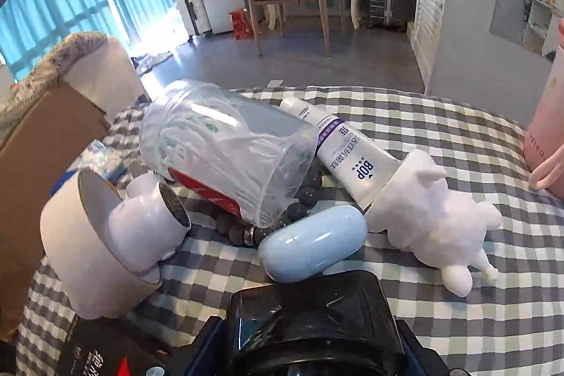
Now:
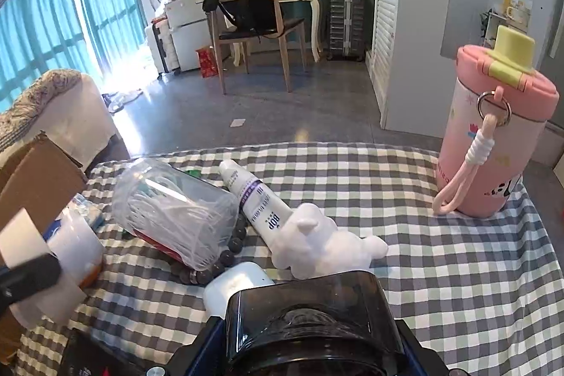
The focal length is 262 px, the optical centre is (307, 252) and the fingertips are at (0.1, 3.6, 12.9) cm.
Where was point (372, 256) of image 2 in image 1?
[488, 226]
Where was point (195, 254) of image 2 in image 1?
[259, 203]
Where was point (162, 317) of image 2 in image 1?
[202, 290]
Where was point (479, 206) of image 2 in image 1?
out of view
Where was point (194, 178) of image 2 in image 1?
[260, 102]
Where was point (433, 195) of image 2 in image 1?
[525, 167]
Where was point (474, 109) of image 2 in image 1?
out of view
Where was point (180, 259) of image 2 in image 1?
[234, 210]
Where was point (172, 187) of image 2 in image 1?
[227, 111]
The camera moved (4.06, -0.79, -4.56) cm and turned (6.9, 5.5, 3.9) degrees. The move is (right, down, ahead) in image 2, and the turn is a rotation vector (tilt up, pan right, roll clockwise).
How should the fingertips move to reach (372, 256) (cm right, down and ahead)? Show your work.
In image 1: (488, 226)
Lens distortion: too large to triangulate
Depth ≈ 16.8 cm
Right of the camera = (x - centre x) · depth / focal length = (372 - 307) · 16.8 / 262 = 4.2 cm
Down from the camera = (y - centre y) · depth / focal length = (256 - 252) · 16.8 / 262 = 0.3 cm
Offset = (right, down, depth) - fingertips = (4.2, 0.3, 16.8) - (0.1, 3.6, 12.9) = (4.1, -3.3, 3.9) cm
If I closed now, would that point be between the fingertips? no
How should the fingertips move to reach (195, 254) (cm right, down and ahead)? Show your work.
In image 1: (259, 203)
Lens distortion: too large to triangulate
Depth ≈ 16.3 cm
Right of the camera ≈ -7.5 cm
Down from the camera ≈ 0.2 cm
Offset = (right, down, depth) - fingertips = (-7.5, 0.2, 16.3) - (0.1, 3.6, 12.9) = (-7.6, -3.4, 3.4) cm
If I closed now, would that point be between the fingertips? no
